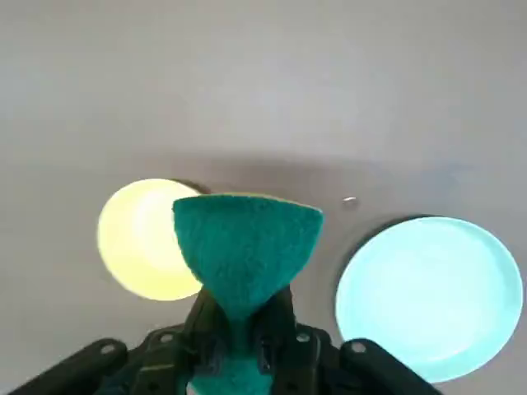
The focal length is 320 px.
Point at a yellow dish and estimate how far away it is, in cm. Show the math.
Pixel: (145, 239)
Edge pixels: (148, 179), (148, 299)
Apparent size = 299 - 179 = 120 px
Physical size ≈ 11.6 cm
Distance from the camera = focal length · physical size / apparent size = 320 · 11.6 / 120 = 30.9 cm
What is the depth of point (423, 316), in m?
0.339
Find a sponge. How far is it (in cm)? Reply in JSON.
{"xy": [247, 246], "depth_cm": 12.0}
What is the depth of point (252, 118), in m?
0.314
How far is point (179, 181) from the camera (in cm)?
33.1
